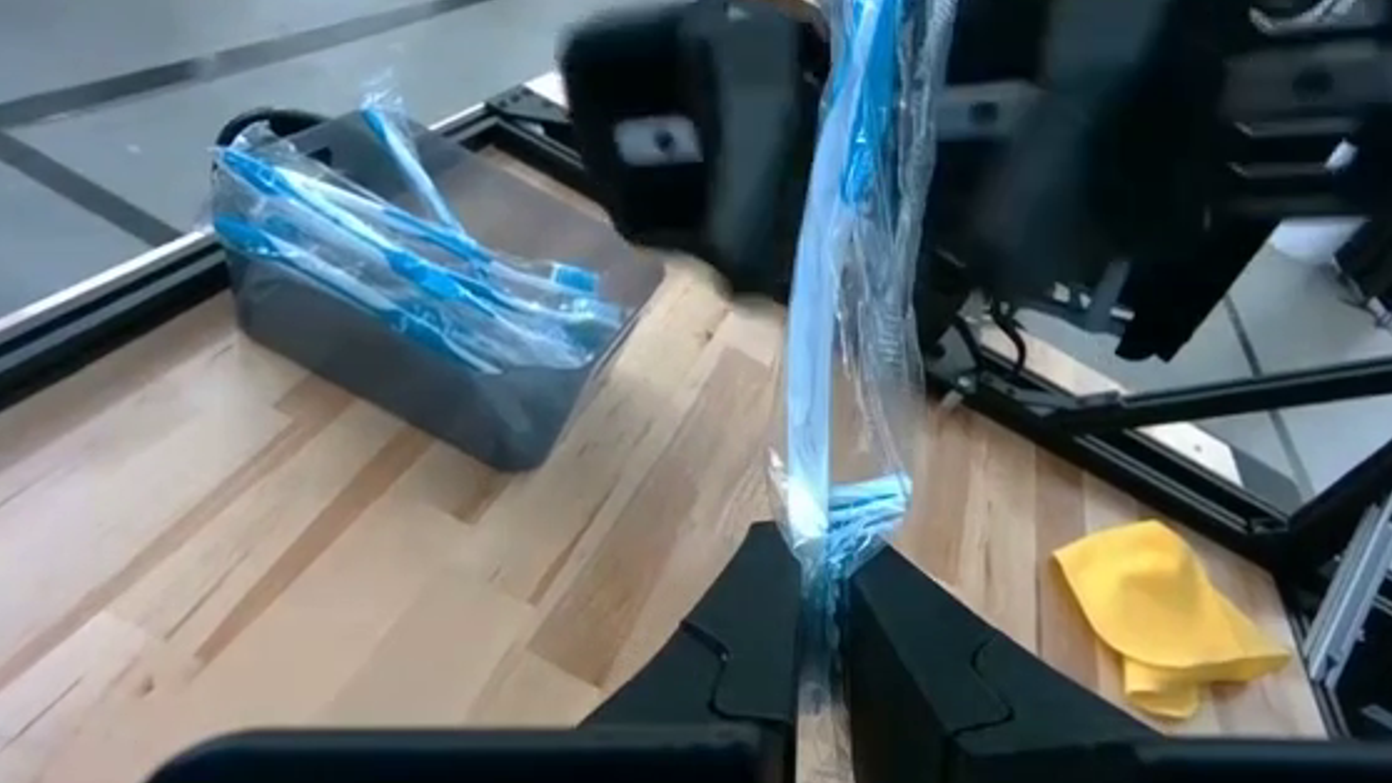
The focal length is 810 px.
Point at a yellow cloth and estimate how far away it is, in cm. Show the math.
Pixel: (1191, 644)
Edges: (1125, 526), (1211, 681)
Span in the image = sqrt((1211 - 1125)**2 + (681 - 526)**2) = 177 px
Actual span ~ 11.0 cm
Depth = focal length * actual span / span in the image = 810 * 11.0 / 177 = 50.3 cm
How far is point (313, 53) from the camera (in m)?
2.39
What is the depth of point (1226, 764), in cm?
3.5
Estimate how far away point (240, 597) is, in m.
0.32
